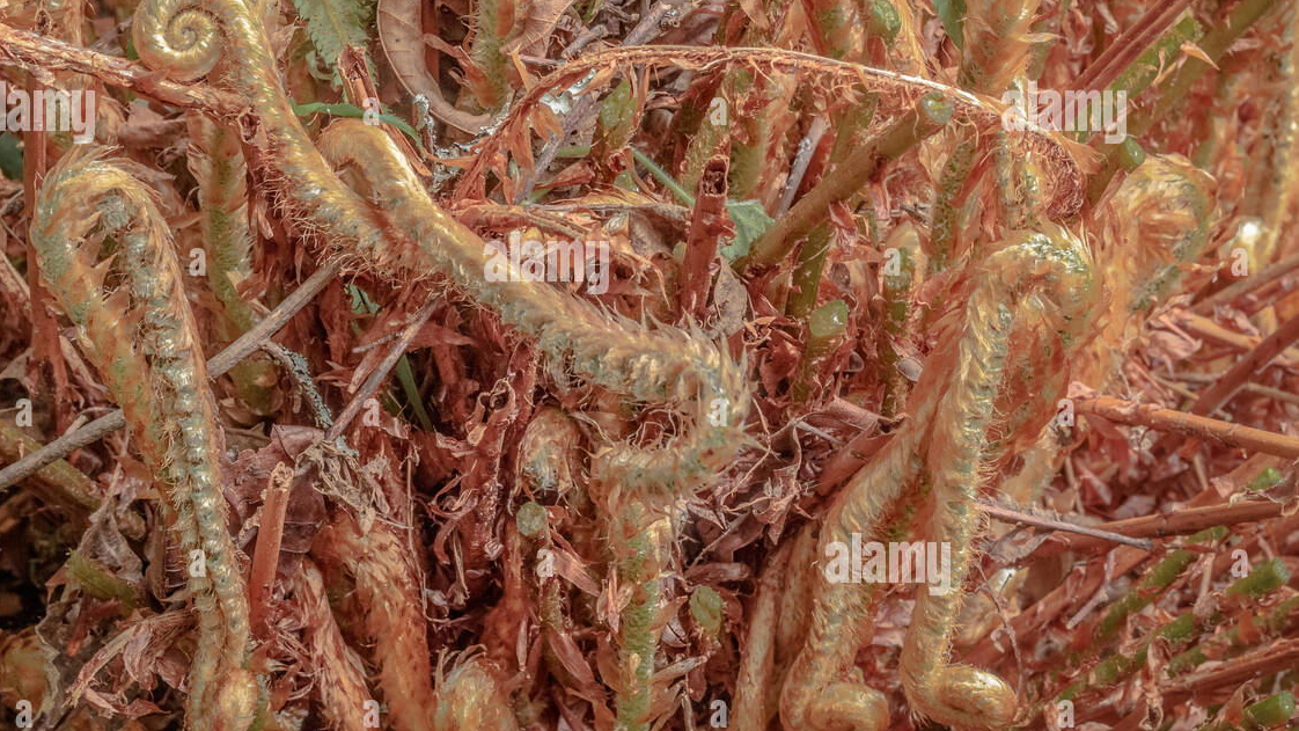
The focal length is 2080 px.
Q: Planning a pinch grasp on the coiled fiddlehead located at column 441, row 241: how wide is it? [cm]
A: About 1.7 centimetres
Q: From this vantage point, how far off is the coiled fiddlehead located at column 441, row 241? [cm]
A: About 51.1 centimetres
